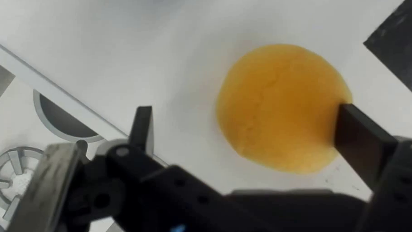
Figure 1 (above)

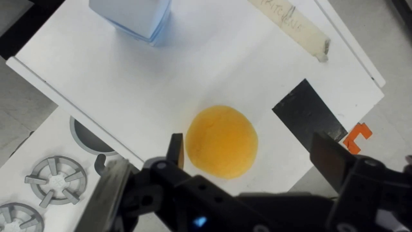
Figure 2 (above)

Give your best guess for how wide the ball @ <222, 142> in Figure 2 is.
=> Maybe 6.6 centimetres.
